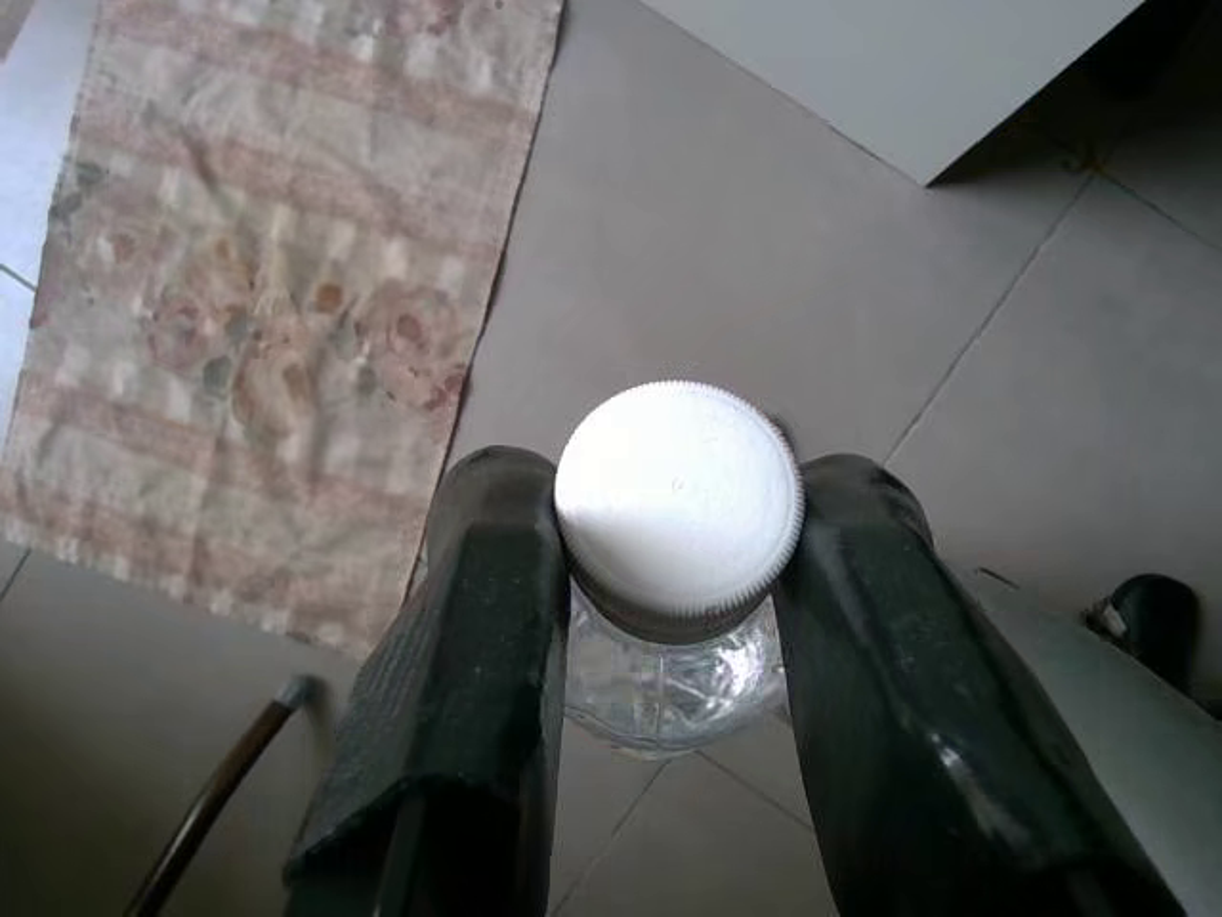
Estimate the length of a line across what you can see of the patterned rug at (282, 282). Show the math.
Real size: about 39.8 cm
Edges: (49, 221), (477, 334)
Size in pixels = sqrt((477 - 49)^2 + (334 - 221)^2) = 443 px
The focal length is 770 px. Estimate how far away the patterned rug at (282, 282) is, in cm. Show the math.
Distance from the camera = focal length * real size / size in pixels = 770 * 39.8 / 443 = 69.2 cm
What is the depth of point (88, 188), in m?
0.671
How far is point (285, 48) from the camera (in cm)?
64.7
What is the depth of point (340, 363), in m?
0.662
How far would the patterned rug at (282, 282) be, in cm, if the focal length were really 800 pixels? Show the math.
Distance from the camera = focal length * real size / size in pixels = 800 * 39.8 / 443 = 71.9 cm
